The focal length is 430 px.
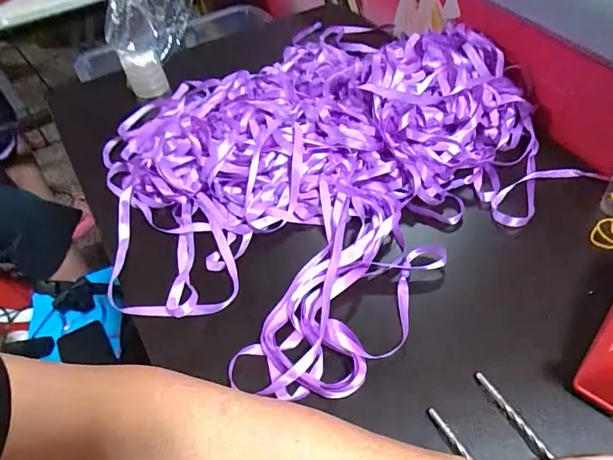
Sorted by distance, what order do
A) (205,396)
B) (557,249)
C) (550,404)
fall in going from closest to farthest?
(205,396)
(557,249)
(550,404)

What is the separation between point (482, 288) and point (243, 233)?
0.943 feet

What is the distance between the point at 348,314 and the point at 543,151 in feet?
1.106

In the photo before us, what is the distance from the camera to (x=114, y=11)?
0.612m

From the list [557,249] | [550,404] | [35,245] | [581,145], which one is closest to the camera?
[557,249]

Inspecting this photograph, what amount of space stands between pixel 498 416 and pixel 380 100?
0.429m

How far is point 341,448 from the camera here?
254mm

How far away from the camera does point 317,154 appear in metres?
0.481

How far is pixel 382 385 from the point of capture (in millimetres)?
591

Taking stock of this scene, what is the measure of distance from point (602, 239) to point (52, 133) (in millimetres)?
2335

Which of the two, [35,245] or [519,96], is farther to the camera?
[35,245]

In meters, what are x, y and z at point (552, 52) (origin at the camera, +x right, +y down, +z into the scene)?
(0.265, -0.190, 0.459)

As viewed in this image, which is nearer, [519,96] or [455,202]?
[455,202]

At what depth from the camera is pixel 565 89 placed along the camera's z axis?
1.679ft

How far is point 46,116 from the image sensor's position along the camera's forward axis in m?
1.815

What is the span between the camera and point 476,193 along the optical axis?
1.521 ft

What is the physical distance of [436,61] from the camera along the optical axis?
1.711ft

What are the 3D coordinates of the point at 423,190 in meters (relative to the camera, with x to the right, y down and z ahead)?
(0.127, -0.042, 0.461)

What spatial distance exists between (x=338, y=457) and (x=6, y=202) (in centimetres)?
108.6

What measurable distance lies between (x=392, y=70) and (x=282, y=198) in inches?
7.68

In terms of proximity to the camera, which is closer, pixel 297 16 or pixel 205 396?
pixel 205 396

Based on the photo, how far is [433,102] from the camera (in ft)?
1.620

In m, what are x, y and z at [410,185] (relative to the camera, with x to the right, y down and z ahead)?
(0.115, -0.048, 0.467)
